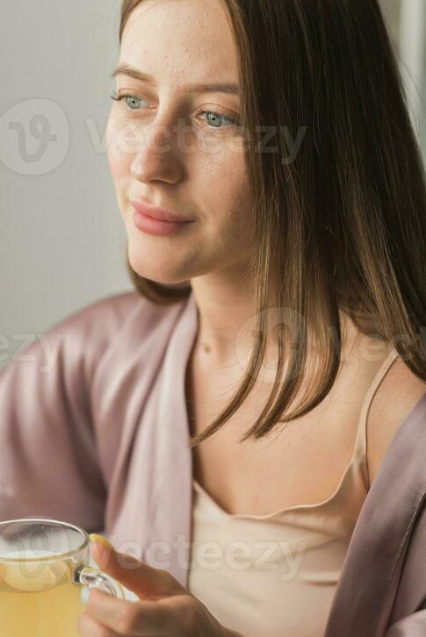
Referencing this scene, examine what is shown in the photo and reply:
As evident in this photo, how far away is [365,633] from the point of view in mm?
815

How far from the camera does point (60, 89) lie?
165 cm

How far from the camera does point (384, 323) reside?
0.82m

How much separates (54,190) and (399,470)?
1028 mm

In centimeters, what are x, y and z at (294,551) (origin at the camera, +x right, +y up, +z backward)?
(7, -19, -85)

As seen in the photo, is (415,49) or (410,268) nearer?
(410,268)

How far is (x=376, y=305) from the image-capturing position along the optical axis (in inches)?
32.8

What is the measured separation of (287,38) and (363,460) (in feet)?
1.10

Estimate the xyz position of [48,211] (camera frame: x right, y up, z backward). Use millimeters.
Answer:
(-268, 174, -1698)

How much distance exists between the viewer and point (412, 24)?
173 centimetres

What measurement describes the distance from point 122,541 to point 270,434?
0.18 m

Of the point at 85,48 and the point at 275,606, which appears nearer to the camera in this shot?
the point at 275,606

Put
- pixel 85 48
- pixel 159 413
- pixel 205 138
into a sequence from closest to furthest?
pixel 205 138, pixel 159 413, pixel 85 48

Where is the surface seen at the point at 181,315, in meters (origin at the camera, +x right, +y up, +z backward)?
(-0.03, 0.00, -1.03)

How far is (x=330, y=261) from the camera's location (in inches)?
33.1

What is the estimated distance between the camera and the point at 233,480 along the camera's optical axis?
0.91 meters

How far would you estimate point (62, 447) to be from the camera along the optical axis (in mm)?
1034

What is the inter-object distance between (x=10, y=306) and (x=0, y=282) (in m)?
0.05

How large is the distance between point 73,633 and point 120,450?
322mm

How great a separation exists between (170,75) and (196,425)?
12.9 inches

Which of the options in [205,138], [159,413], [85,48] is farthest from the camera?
[85,48]

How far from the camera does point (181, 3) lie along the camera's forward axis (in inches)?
31.0

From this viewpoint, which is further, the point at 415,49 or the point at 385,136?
the point at 415,49
